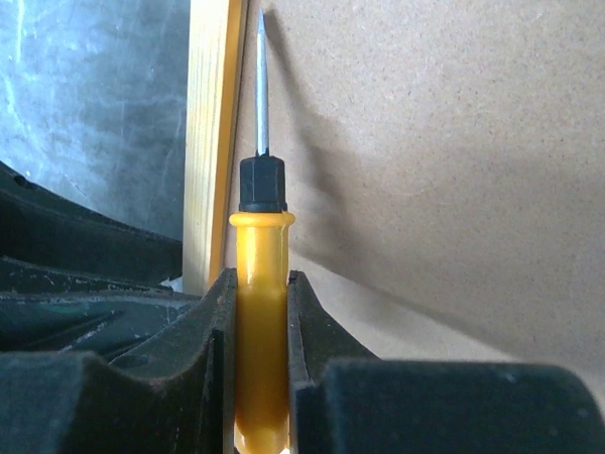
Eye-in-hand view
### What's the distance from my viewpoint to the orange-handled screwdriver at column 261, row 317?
About 12.0 cm.

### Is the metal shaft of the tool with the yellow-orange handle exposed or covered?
Exposed

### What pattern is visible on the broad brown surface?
Fine speckles

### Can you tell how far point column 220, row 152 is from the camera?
About 15.5 cm.

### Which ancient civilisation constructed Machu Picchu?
The Inca

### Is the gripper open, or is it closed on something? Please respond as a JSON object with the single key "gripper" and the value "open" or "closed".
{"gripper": "closed"}

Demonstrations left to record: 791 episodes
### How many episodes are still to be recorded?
There are 791 episodes still to be recorded.

